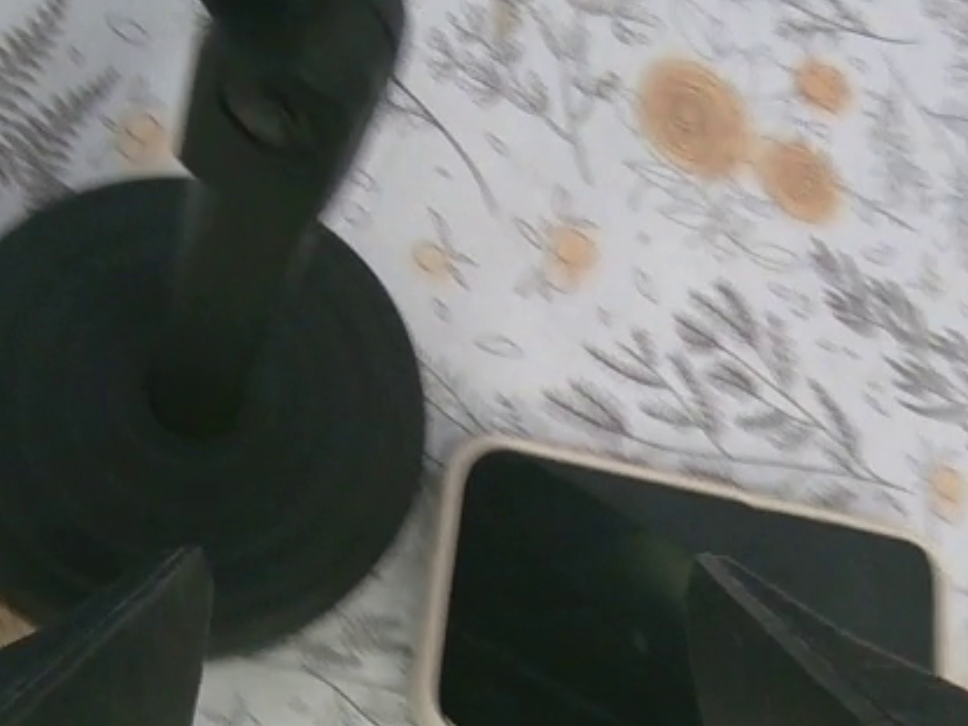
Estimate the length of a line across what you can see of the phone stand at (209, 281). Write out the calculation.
Actual size ≈ 9.1 cm
Opposite edges: (41, 210), (418, 369)
Apparent size = √((418 − 41)² + (369 − 210)²) = 409 px
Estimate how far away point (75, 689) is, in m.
0.096
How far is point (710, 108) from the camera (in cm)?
31.1
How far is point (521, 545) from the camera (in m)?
0.241
